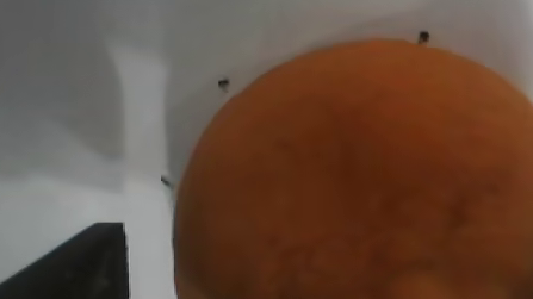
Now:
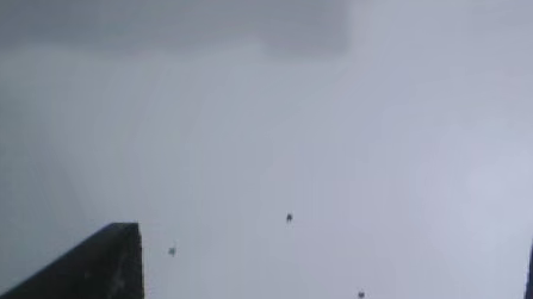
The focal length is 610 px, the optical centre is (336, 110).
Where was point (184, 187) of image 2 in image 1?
out of view
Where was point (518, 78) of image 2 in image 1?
out of view
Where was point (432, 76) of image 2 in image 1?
out of view
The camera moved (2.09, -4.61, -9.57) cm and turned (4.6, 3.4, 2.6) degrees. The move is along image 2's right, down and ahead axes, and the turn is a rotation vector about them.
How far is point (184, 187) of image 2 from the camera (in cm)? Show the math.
Same point in image 1: out of view, so can't triangulate
Estimated depth ≈ 23.9 cm
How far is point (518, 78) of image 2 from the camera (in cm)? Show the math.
Same point in image 1: out of view, so can't triangulate
Estimated depth ≈ 23.0 cm
